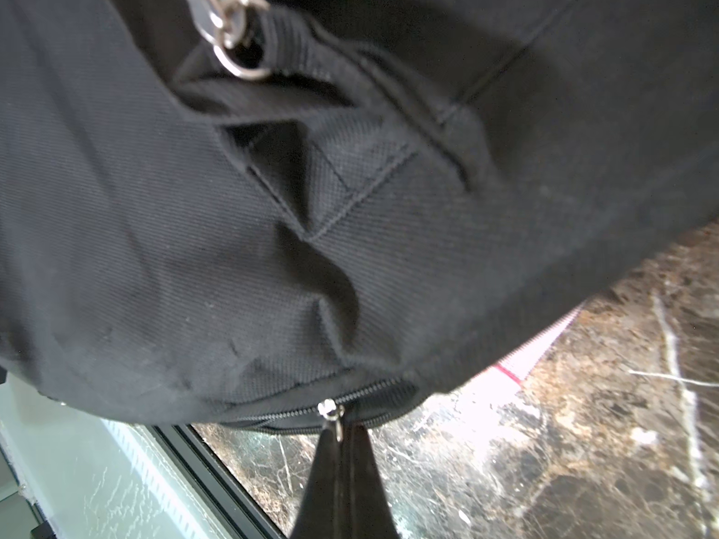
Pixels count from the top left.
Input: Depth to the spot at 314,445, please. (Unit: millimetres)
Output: 237 mm
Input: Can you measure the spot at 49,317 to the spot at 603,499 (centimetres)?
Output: 26.4 cm
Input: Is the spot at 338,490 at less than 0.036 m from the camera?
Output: No
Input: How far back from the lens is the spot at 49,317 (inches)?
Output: 4.7 in
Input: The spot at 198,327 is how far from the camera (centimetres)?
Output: 8.7 cm
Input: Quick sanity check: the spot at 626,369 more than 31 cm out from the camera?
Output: No
